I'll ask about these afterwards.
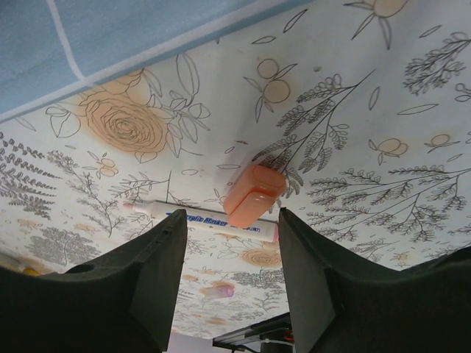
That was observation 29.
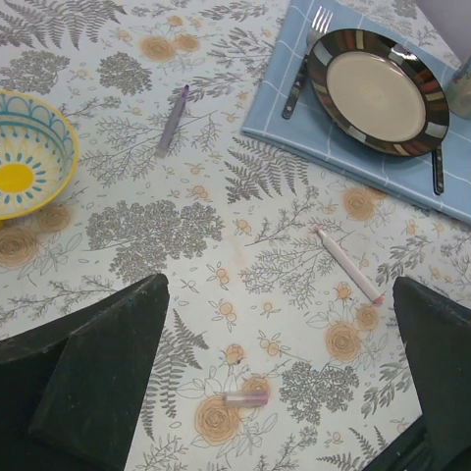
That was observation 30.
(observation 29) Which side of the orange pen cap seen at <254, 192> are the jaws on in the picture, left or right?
left
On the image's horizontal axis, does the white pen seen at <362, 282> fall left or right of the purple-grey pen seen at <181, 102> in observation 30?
right
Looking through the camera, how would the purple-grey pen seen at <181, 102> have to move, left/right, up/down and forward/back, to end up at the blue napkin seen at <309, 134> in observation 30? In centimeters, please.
right 15.1cm, then down 2.5cm, then forward 4.8cm
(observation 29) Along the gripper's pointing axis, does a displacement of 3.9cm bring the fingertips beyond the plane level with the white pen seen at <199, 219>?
yep
